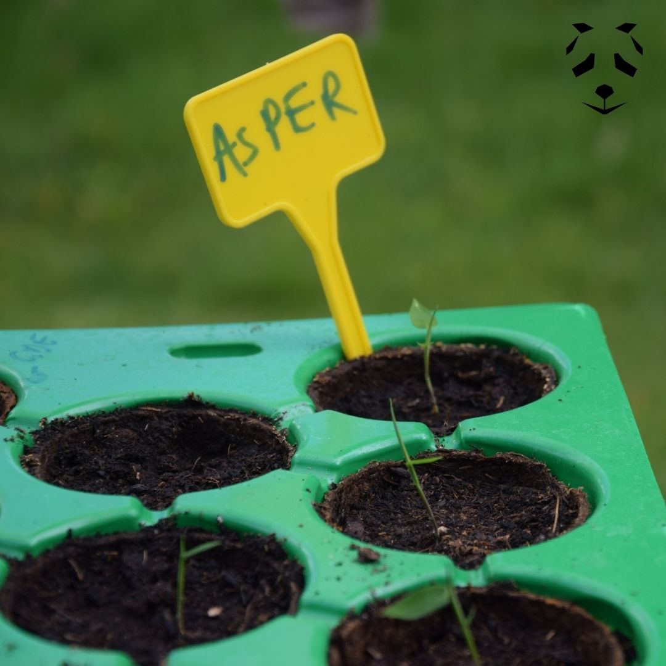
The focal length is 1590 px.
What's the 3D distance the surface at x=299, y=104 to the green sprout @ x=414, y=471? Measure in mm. 110
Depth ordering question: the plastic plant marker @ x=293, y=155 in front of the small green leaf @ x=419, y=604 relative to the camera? Nope.
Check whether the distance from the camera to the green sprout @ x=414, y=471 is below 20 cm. Nope.
